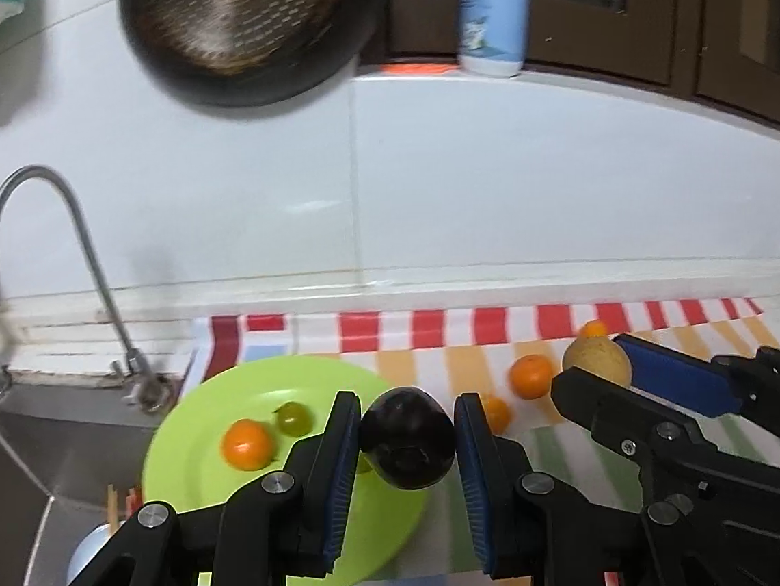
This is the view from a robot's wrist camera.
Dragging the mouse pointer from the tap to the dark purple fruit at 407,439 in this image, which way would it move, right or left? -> Right.
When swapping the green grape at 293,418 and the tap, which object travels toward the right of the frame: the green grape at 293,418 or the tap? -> The tap.
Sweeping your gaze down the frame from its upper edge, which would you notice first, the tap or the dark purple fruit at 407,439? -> The tap.
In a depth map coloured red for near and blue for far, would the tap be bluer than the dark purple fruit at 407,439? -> Yes.
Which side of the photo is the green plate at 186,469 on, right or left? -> Left.
